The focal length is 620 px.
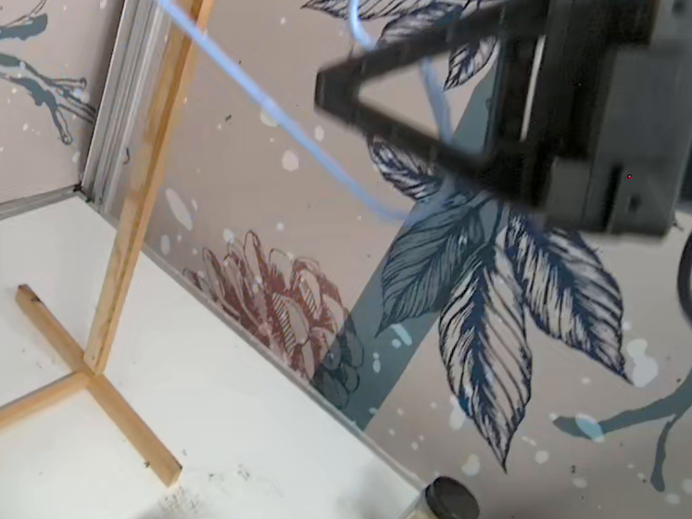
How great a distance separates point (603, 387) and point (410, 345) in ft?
0.60

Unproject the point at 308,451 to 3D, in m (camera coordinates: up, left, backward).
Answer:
(-0.197, 0.046, -0.710)

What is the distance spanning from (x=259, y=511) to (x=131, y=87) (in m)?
0.56

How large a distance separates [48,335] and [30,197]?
302 mm

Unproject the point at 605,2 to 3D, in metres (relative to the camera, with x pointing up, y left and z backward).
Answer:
(0.068, -0.068, -0.209)

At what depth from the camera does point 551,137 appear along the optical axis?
0.22 meters

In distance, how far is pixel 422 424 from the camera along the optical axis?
820 millimetres

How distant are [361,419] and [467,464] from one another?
0.415 feet

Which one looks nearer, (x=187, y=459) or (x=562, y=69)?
(x=562, y=69)

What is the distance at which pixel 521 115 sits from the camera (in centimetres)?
22.5

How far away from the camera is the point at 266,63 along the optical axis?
2.502 ft

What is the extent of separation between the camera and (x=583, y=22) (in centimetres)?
21.0

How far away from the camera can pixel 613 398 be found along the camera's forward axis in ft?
2.38

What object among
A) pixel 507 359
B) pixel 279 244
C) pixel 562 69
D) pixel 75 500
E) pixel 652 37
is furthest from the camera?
pixel 279 244

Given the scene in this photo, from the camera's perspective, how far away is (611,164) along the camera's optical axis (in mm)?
196

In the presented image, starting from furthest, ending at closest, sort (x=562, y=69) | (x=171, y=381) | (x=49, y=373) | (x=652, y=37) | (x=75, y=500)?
(x=171, y=381)
(x=49, y=373)
(x=75, y=500)
(x=562, y=69)
(x=652, y=37)

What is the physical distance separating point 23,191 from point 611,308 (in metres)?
0.72

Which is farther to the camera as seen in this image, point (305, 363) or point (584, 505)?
point (305, 363)

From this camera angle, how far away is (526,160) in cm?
22.2

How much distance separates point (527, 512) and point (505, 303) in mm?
230

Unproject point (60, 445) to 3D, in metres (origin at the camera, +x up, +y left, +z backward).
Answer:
(-0.168, 0.266, -0.546)

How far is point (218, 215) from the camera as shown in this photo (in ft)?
2.82

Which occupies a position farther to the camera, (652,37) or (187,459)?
(187,459)
